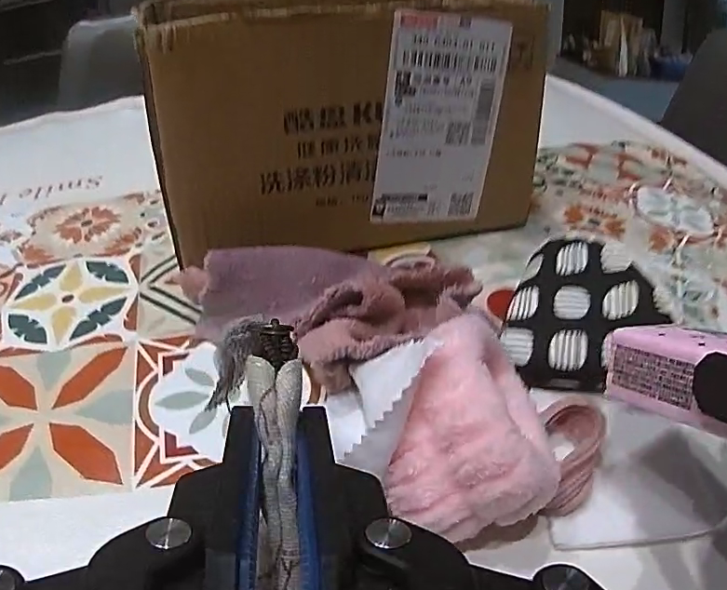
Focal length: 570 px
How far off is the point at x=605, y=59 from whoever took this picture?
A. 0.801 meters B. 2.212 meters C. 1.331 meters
B
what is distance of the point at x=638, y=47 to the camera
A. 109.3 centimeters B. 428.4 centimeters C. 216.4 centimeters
C
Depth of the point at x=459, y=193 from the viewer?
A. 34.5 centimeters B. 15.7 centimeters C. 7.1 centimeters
A
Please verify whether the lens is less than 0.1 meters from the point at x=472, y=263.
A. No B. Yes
A
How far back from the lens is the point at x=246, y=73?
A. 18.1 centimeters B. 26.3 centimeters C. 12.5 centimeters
B
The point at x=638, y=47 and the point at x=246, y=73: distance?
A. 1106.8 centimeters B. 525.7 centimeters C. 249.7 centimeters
C
